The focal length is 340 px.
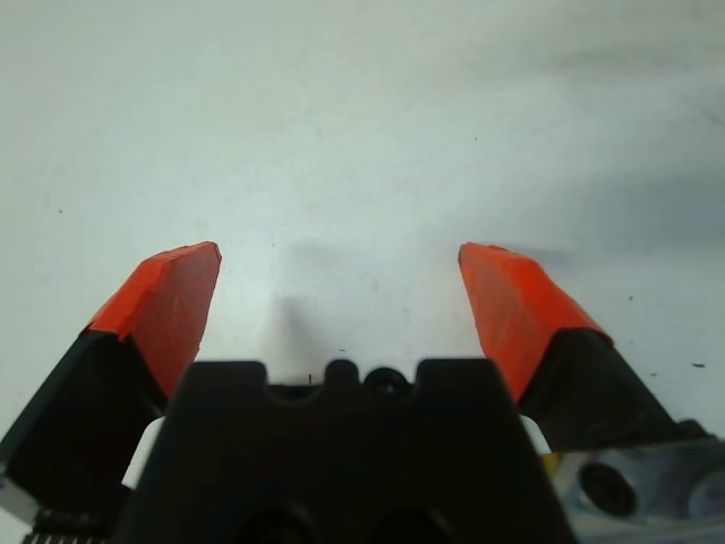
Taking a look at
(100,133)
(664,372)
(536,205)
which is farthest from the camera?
(100,133)

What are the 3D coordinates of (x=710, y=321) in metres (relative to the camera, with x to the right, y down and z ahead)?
(0.097, 0.010, 0.087)

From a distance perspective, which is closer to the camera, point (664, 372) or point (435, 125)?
point (664, 372)

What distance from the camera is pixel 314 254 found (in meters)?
0.124

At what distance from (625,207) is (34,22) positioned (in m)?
0.417

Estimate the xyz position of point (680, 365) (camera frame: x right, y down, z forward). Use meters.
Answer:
(0.087, 0.021, 0.085)

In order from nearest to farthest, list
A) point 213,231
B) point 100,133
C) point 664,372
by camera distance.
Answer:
1. point 664,372
2. point 213,231
3. point 100,133

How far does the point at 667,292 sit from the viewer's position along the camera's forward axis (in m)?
0.092

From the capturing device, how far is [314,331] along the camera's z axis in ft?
0.372

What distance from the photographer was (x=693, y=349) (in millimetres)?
86

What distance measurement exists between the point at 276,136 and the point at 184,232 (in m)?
0.057

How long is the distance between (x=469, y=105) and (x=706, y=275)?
0.092m

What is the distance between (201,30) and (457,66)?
0.488 feet

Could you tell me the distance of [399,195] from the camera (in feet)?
0.407

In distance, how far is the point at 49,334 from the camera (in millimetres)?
141

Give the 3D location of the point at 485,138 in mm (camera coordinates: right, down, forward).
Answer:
(52, -53, 123)

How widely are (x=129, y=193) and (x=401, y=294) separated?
0.443 ft

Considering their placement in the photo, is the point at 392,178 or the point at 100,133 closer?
the point at 392,178

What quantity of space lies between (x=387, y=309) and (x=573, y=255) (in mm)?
58

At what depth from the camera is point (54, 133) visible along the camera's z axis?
0.192 m

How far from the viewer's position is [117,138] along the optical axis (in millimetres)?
173

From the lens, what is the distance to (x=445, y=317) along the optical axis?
0.105 metres

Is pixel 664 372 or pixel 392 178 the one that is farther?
pixel 392 178
